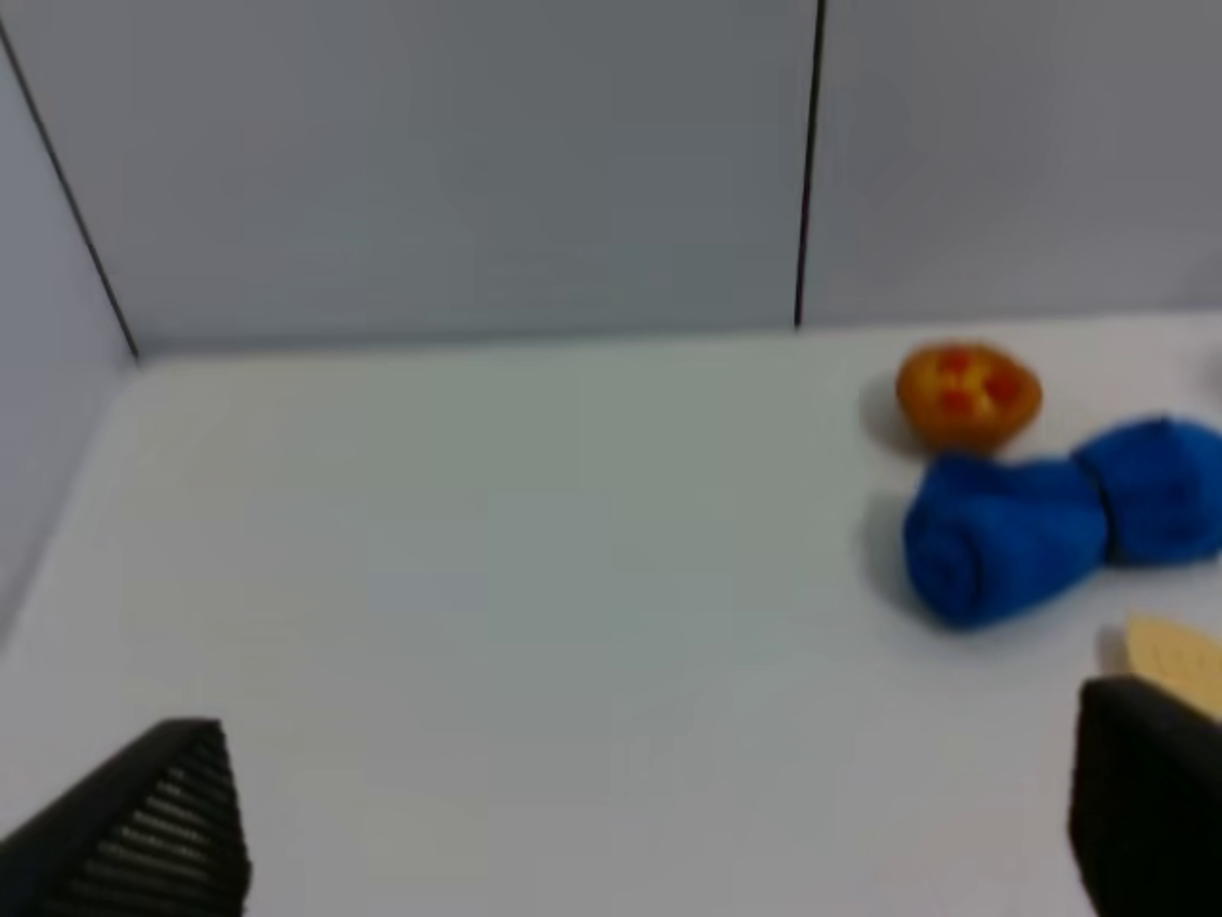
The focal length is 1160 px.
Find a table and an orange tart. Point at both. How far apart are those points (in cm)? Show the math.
Table: pixel (476, 575), depth: about 55.0 cm
Orange tart: pixel (967, 392), depth: about 57.2 cm
Offset in the image plane: about 25.4 cm
Depth offset = 57.2 - 55.0 = 2.2 cm
Total distance = sqrt(offset in the image plane^2 + depth offset^2) = sqrt(25.4^2 + 2.2^2) = 25.5 cm
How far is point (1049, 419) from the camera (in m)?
0.634
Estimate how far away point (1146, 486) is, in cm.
51.7
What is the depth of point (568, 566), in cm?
55.3
